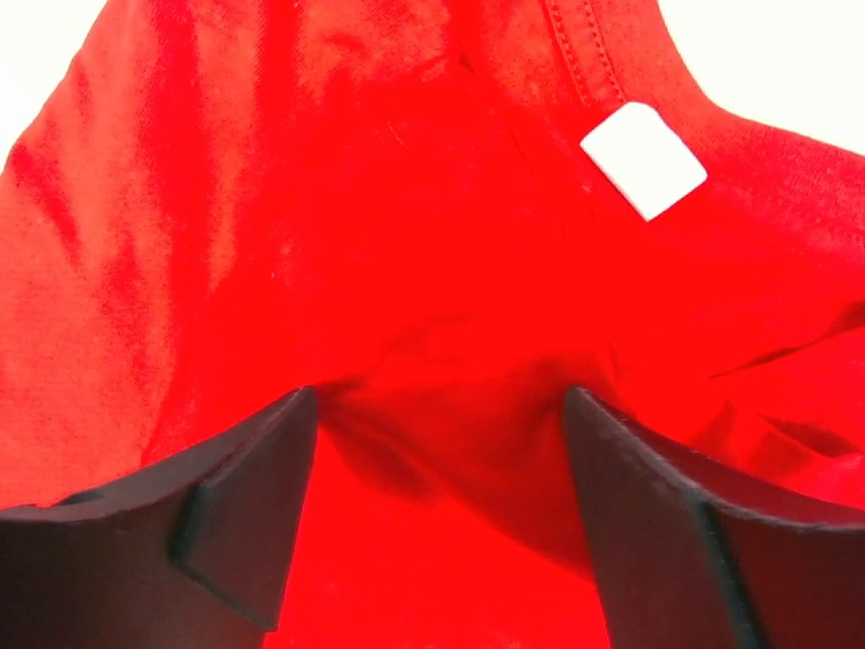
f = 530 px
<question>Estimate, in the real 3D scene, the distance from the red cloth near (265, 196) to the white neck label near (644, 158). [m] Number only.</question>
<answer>0.102</answer>
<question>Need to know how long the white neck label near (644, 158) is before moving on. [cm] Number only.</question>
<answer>2.8</answer>
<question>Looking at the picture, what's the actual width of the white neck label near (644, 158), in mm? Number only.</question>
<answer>19</answer>
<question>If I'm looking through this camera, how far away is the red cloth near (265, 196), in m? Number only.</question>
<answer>0.149</answer>
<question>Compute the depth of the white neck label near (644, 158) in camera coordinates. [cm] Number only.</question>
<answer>13.6</answer>
